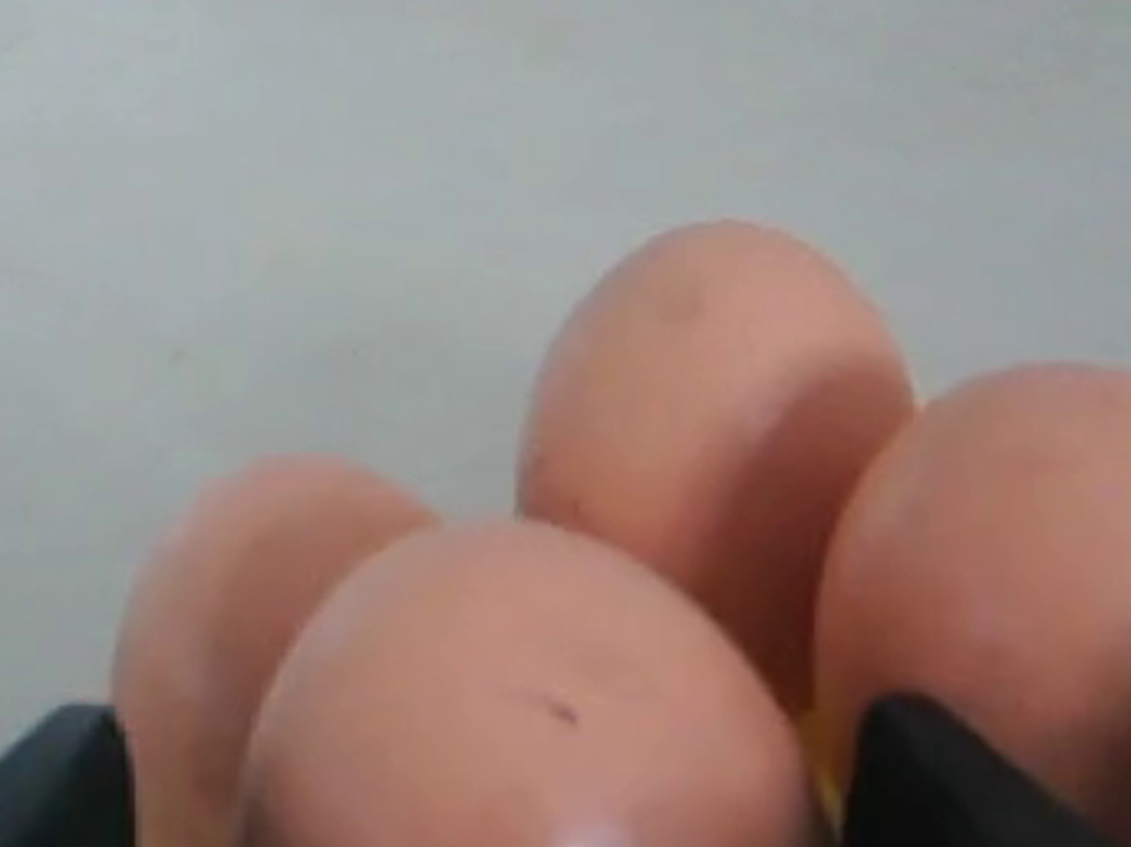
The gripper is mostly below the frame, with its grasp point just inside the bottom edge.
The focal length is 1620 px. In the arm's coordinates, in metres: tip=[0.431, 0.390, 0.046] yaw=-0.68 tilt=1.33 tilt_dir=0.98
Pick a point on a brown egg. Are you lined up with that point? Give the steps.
Brown egg: at (535, 845)
Where the gripper would land if it went straight down: (499, 815)
Error right in the picture ≈ 0.007 m
Error up in the picture ≈ -0.015 m
Picture right, in the arm's axes = (cos(yaw), sin(yaw)) = (cos(-0.68), sin(-0.68)) = (0.778, -0.629)
Picture up, in the arm's axes = (-sin(yaw), cos(yaw)) = (0.629, 0.778)
Move = error right × picture right + error up × picture up = 0.007 × (0.778, -0.629) + (-0.015) × (0.629, 0.778) = (-0.004, -0.016) m
Target = tip + move = (0.431, 0.390) + (-0.004, -0.016) = (0.427, 0.374) m
Distance to move = √((-0.004)² + (-0.016)²) = 0.016 m
Lined up (within 0.02 m)? 0.016 < 0.02, so yes
